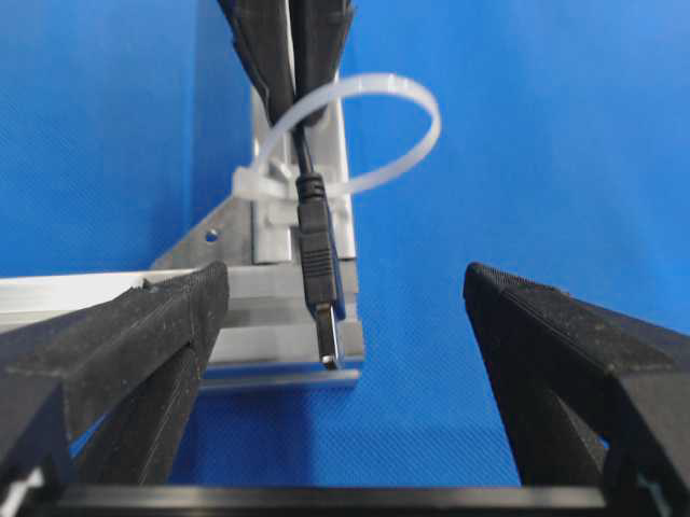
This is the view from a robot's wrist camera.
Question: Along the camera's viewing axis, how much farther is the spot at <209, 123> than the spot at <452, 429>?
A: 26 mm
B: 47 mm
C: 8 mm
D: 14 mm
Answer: B

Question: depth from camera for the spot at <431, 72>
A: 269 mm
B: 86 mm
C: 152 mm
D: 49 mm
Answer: A

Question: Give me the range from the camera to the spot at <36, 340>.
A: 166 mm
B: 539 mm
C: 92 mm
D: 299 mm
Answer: C

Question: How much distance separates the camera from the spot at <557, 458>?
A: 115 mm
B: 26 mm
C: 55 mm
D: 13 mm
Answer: A

